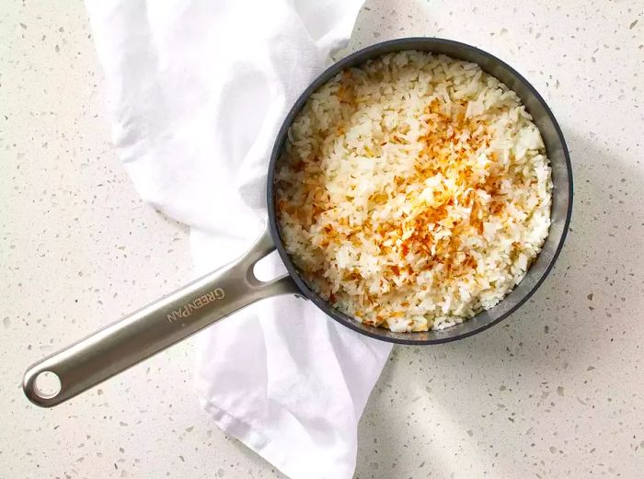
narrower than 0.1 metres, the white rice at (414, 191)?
Nope
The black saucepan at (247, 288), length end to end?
0.355 metres
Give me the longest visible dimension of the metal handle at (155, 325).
0.169 metres
